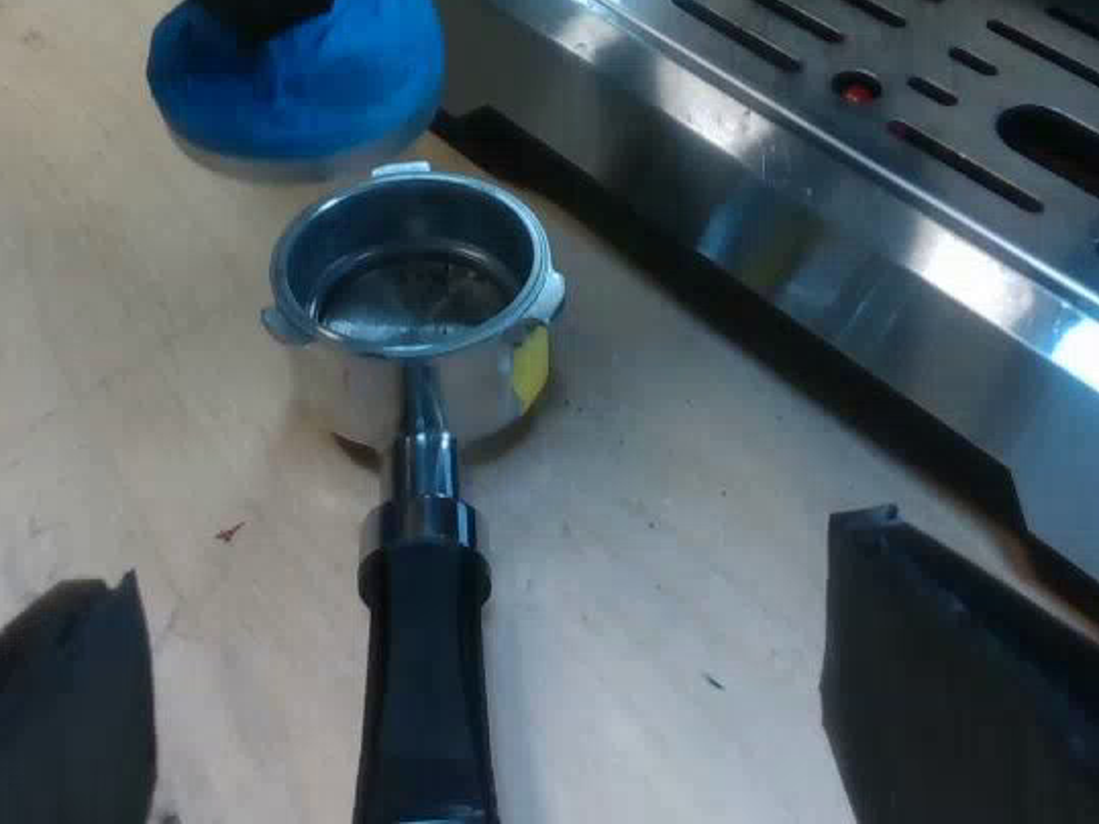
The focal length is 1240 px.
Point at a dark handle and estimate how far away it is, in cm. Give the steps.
Location: (423, 771)
Edge pixels: (368, 683), (484, 683)
Size in pixels = 484 - 368 = 116 px
True size: about 2.1 cm
Distance from the camera = focal length * true size / size in pixels = 1240 * 2.1 / 116 = 22.4 cm
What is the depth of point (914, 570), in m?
0.095
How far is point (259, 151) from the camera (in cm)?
20.4
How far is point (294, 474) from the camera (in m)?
0.276
